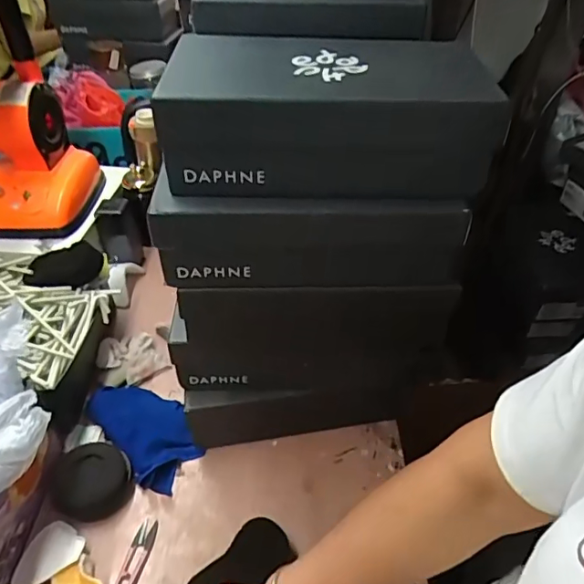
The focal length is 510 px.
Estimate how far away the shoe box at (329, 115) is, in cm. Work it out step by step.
Endpoints: (154, 115), (507, 121)
Real size ≈ 34.6 cm
Size in the image = √((507 - 154)² + (121 - 115)²) = 353 px
Depth = focal length · real size / size in the image = 510 · 34.6 / 353 = 50.0 cm
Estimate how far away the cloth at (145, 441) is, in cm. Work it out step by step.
Endpoints: (96, 389), (172, 493)
Real size ≈ 17.8 cm
Size in the image = √((172 - 96)² + (493 - 389)²) = 129 px
Depth = focal length · real size / size in the image = 510 · 17.8 / 129 = 70.4 cm
